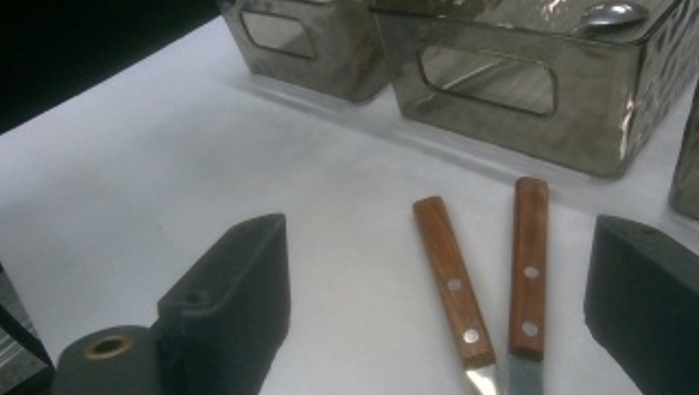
> Has point 503,118 got more than 0.2 m of space between it and the camera? True or false?
True
> Where along the depth axis is point 101,125, counting from the camera?
About 0.444 m
> Which is the more distant of point 204,164 and point 151,302?
Point 204,164
> Give me the range from the camera to point 630,304.
About 0.081 m
> Report the depth value at point 66,249.
About 0.323 m
> Could you estimate how far point 374,269 is from the camera?
About 0.237 m
